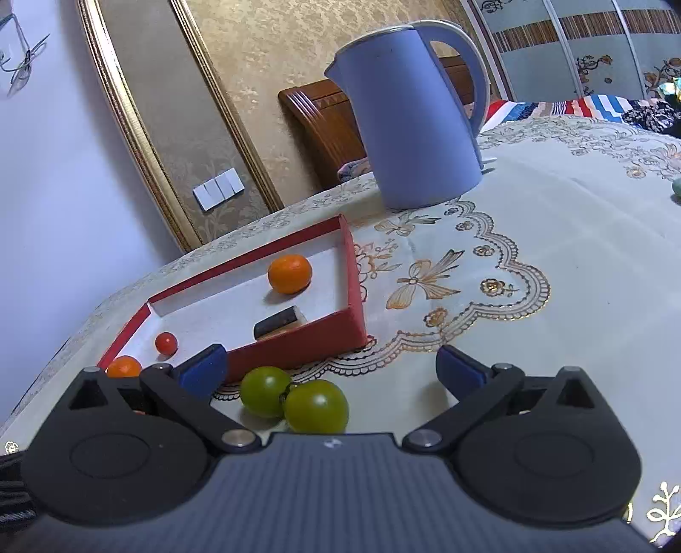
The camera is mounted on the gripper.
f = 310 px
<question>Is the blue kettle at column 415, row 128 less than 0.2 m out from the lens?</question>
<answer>No</answer>
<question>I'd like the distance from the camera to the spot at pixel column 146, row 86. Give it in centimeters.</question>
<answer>83.7 cm</answer>
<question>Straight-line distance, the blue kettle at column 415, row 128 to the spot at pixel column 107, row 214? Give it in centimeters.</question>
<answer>104.6 cm</answer>
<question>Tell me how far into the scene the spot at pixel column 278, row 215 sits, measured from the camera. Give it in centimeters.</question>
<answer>66.2 cm</answer>
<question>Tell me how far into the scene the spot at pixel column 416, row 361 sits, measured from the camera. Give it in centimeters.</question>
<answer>17.9 cm</answer>
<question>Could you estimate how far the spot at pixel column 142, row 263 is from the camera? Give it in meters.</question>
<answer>0.994 m</answer>
